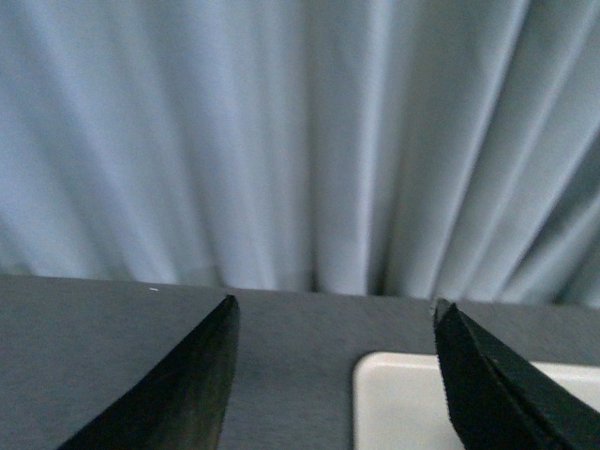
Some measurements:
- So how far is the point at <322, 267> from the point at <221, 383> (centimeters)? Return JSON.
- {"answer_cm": 39.3}
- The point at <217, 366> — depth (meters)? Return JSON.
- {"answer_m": 0.081}
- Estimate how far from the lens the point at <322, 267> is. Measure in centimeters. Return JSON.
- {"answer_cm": 47.5}
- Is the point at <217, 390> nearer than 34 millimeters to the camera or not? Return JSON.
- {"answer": false}
